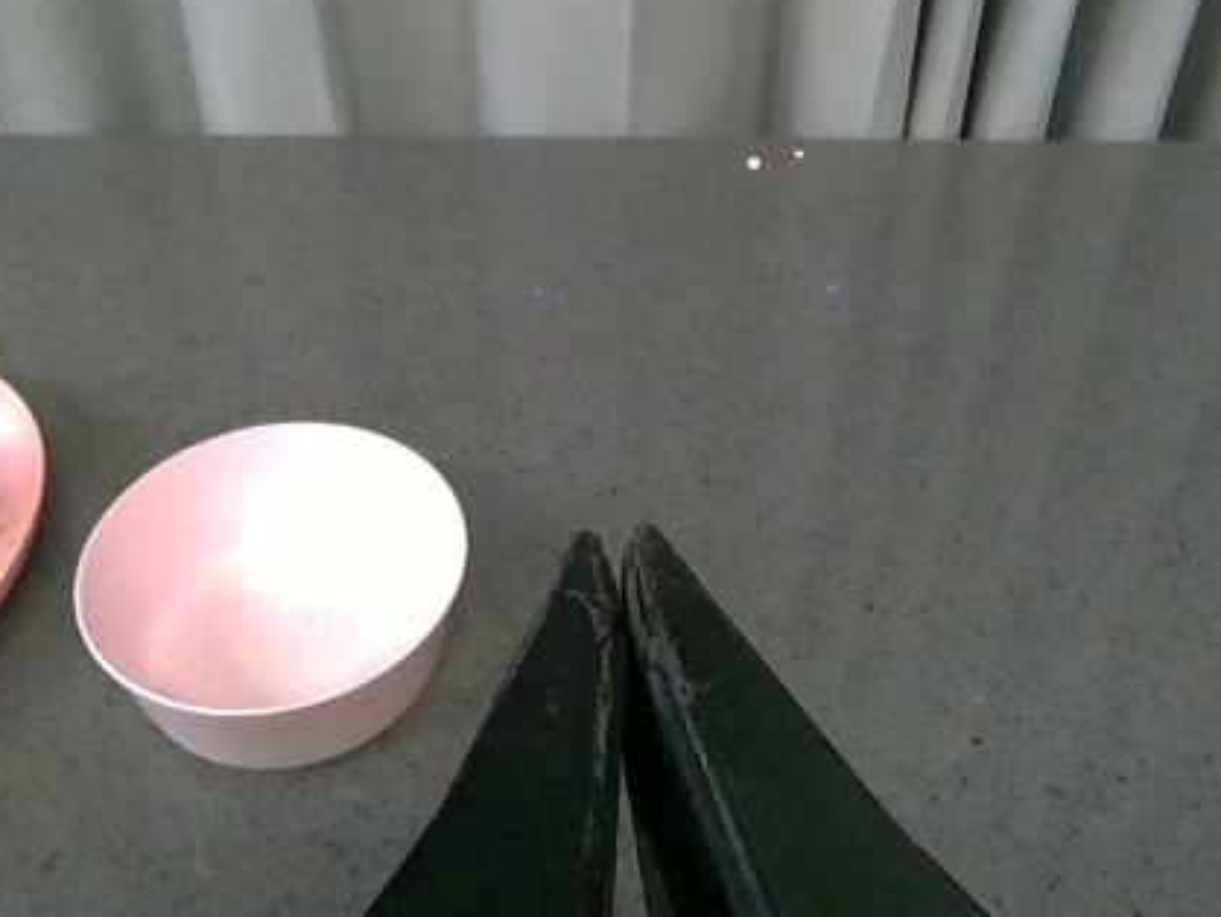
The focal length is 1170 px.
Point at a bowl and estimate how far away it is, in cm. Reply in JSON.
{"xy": [267, 585], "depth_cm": 41.6}
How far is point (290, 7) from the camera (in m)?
0.694
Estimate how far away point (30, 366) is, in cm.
53.5
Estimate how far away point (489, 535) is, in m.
0.440
